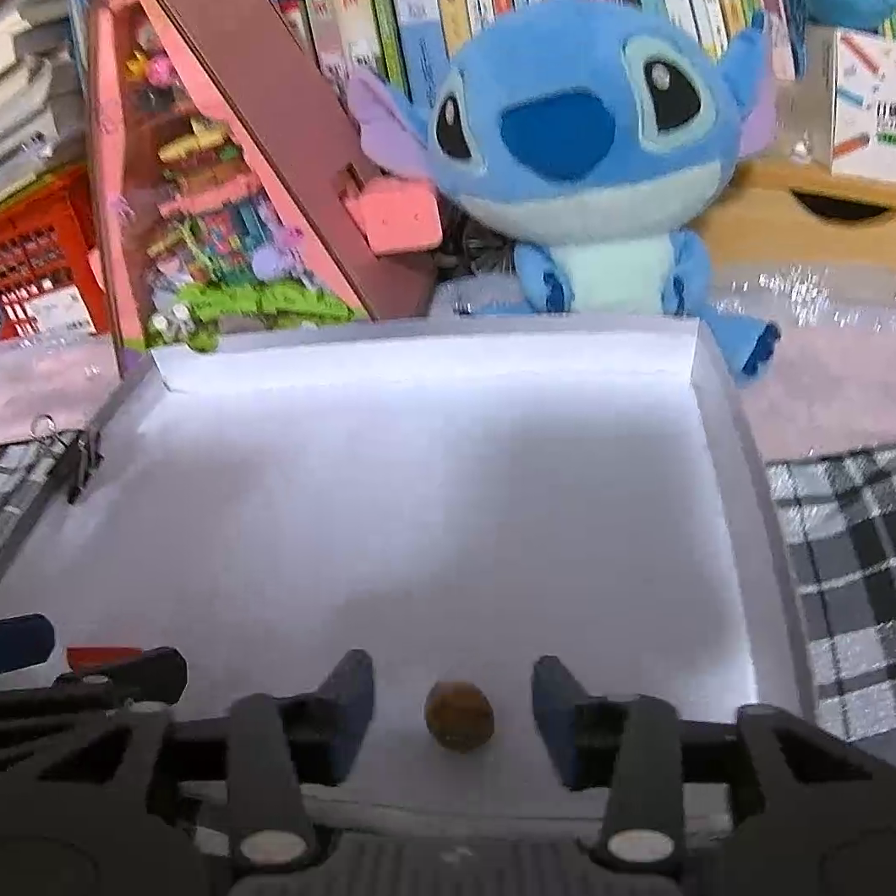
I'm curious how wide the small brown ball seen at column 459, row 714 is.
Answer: 2.0 centimeters
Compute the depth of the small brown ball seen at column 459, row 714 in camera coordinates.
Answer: 17.2 centimeters
